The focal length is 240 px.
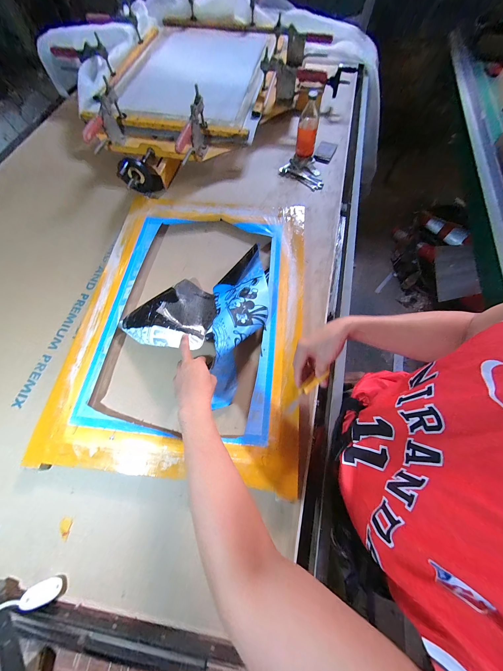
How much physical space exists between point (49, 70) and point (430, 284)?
7.121ft

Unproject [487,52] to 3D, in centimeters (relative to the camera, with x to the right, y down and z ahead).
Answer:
(108.6, -130.2, 104.4)

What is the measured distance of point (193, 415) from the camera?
1.237 feet

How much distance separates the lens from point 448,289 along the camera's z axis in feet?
4.872

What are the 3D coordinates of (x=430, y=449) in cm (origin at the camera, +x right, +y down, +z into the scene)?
(19.8, 12.6, 26.0)

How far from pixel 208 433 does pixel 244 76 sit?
5.293ft

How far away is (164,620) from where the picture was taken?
405 mm

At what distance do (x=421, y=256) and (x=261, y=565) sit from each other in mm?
1917

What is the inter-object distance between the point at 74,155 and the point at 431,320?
1207 mm

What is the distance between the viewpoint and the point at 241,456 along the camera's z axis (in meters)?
0.464

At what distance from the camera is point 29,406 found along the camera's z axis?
1.734 feet

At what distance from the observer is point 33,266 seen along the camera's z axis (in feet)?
2.282

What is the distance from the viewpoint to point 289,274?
61.8 cm

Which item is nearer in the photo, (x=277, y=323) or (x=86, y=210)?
(x=277, y=323)

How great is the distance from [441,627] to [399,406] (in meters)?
0.201

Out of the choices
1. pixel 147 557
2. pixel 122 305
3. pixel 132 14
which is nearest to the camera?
pixel 147 557

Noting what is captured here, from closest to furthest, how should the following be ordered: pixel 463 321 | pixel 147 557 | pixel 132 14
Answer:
1. pixel 463 321
2. pixel 147 557
3. pixel 132 14

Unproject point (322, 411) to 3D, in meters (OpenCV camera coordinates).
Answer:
(0.196, 0.208, 0.645)

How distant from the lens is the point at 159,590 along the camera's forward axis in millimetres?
414

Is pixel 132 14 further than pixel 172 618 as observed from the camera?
Yes

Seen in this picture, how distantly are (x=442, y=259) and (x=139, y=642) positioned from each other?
2.080m

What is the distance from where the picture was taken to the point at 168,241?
69.9 cm

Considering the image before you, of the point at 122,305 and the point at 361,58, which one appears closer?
the point at 122,305
